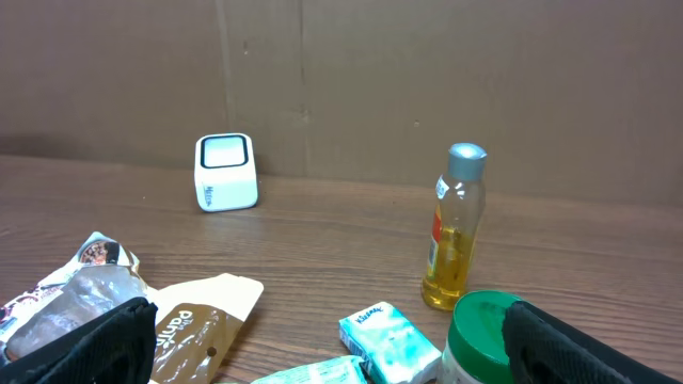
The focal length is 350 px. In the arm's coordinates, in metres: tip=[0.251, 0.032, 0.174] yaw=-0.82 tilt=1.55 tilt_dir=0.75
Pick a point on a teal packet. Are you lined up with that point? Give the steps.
Teal packet: pixel (380, 336)
Where the gripper would land if lowered vertically: below the picture
Gap right in the picture ≈ 0.036 m
Gap up in the picture ≈ 0.132 m
Picture right, in the arm's axes = (cos(yaw), sin(yaw)) = (cos(-0.82), sin(-0.82)) = (0.682, -0.731)
Picture up, in the arm's axes = (-sin(yaw), cos(yaw)) = (0.731, 0.682)
Move = gap right · picture right + gap up · picture up = 0.036 · (0.682, -0.731) + 0.132 · (0.731, 0.682) = (0.121, 0.064) m
New position = tip + move = (0.251, 0.032) + (0.121, 0.064) = (0.372, 0.096) m
Length of the move = √(0.121² + 0.064²) = 0.137 m
Lined up (within 0.02 m)? 0.137 ≥ 0.02, so no
